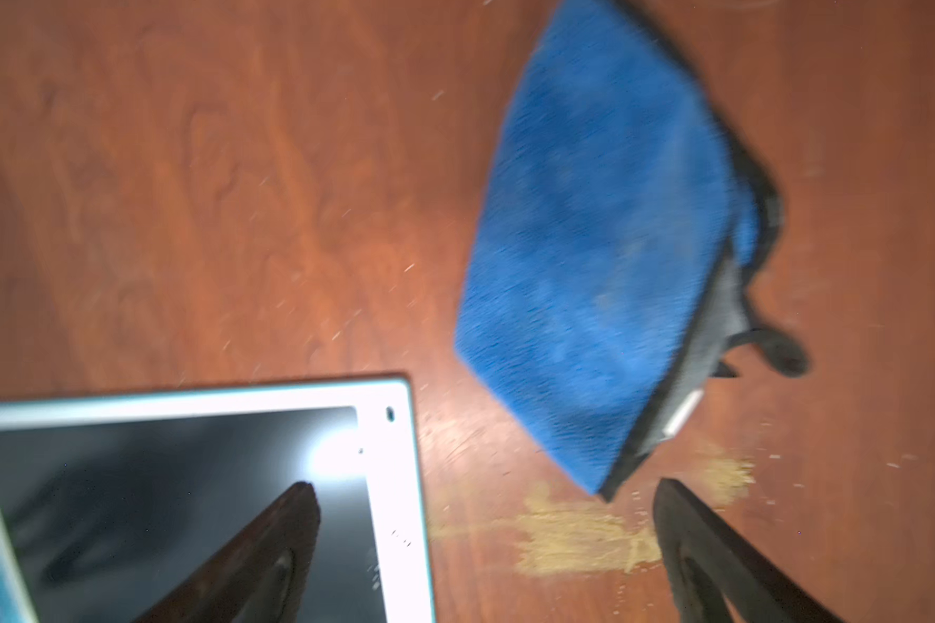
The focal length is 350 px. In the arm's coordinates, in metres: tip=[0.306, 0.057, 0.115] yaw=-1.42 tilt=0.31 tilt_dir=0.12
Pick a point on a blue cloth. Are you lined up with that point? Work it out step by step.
Blue cloth: pixel (596, 255)
Spot straight below the gripper: (491, 391)
Offset right in the image ≈ 0.044 m
Offset up in the image ≈ 0.060 m
Image right, in the arm's axes = (cos(yaw), sin(yaw)) = (cos(-1.42), sin(-1.42)) = (0.150, -0.989)
Image up, in the arm's axes = (-sin(yaw), cos(yaw)) = (0.989, 0.150)
Move = offset right × image right + offset up × image up = 0.044 × (0.150, -0.989) + 0.060 × (0.989, 0.150) = (0.066, -0.035) m
New position = tip + move = (0.306, 0.057) + (0.066, -0.035) = (0.372, 0.022) m
Length of the move = √(0.066² + (-0.035)²) = 0.075 m
Lined up (within 0.02 m)? 0.075 ≥ 0.02, so no
